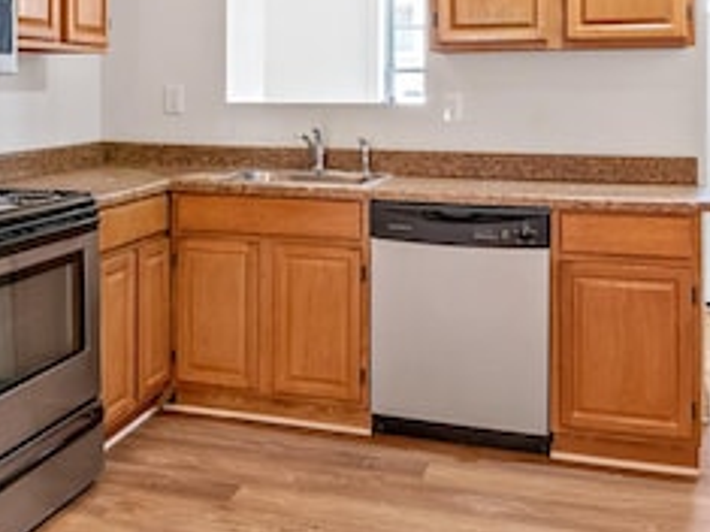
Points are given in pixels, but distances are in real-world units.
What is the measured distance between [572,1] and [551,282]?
1.00m

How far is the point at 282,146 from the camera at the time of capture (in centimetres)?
408

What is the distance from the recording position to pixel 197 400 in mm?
3791

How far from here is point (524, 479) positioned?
329 centimetres

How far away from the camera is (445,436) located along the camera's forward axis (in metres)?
3.57

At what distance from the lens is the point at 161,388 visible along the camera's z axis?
372 centimetres

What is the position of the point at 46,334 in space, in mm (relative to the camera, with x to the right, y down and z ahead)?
(-902, 192, 2775)

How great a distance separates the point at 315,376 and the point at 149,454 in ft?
2.18

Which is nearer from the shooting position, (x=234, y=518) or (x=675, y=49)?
(x=234, y=518)

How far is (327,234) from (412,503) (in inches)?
38.6

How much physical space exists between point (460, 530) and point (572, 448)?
703mm

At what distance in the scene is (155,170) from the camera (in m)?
4.05

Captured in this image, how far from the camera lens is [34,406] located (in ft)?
8.84

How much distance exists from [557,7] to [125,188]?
5.49 feet

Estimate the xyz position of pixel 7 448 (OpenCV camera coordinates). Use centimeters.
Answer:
(-94, 48, 259)

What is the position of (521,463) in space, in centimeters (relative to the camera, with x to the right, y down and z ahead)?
(54, 64, 342)

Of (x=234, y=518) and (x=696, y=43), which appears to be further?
(x=696, y=43)

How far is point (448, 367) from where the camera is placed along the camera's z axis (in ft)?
11.5

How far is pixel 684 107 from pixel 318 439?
1833 millimetres

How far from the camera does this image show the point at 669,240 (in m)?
3.24
